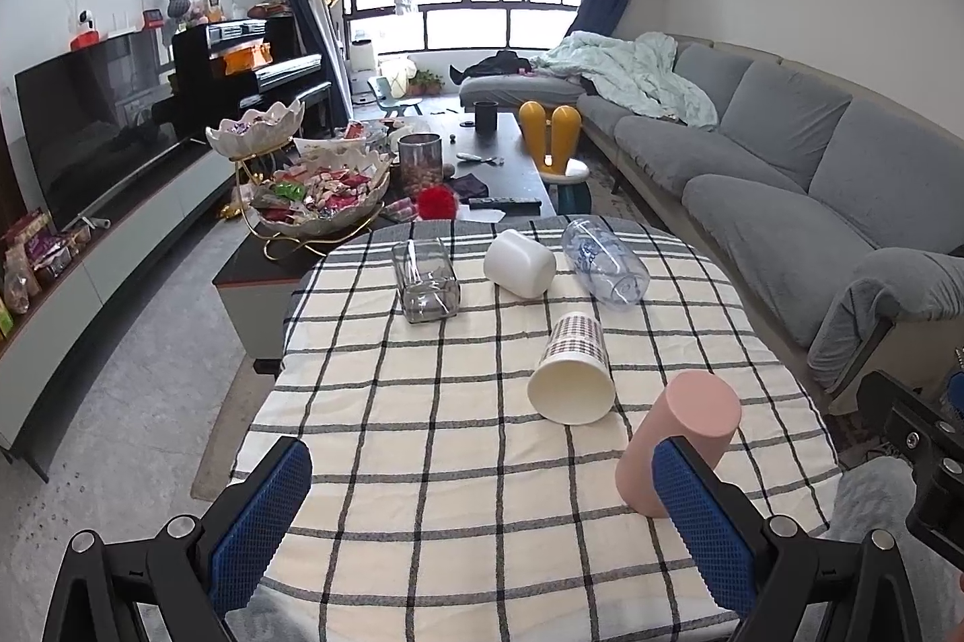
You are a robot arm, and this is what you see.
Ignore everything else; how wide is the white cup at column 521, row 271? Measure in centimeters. Roughly 8.2 cm.
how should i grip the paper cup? gently, so it doesn't crush
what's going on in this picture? a gripper is reaching over a checkered tablecloth with several cups and clear containers on it, in a living room with a grey sofa and a tv.
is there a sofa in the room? yes, there's a long grey sofa on the right.
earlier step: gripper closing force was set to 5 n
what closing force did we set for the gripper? it was set to 5 n.
